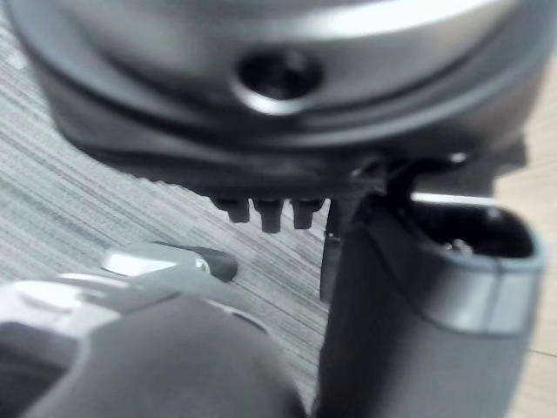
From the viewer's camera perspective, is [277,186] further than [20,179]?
No

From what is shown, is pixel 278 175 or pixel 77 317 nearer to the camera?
pixel 278 175

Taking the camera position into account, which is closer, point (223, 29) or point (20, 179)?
point (223, 29)

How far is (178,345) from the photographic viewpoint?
3.65 inches

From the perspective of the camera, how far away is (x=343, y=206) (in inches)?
3.59

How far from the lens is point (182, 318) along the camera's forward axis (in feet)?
0.370

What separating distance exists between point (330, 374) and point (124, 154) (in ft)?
0.234

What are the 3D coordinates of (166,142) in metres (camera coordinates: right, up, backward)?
(-0.028, 0.019, -0.058)

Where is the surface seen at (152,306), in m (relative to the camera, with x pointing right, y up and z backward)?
(-0.063, -0.037, -0.120)

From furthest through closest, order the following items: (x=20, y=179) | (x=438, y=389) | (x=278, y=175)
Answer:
(x=20, y=179) > (x=278, y=175) > (x=438, y=389)

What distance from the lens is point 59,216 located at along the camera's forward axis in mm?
507

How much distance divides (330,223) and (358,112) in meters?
0.056

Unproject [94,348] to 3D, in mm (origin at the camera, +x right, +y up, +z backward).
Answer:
(-59, -37, -78)

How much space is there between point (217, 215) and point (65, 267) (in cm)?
29.9

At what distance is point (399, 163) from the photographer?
6.0cm

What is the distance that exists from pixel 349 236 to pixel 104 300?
0.119 m

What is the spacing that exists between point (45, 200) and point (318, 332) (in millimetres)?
642

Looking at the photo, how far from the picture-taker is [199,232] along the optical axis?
0.581m

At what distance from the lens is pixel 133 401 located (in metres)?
0.065

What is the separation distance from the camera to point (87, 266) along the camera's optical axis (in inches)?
20.18

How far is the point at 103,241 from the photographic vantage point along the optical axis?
0.525m

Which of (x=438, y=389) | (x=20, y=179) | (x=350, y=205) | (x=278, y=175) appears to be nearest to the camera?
(x=438, y=389)
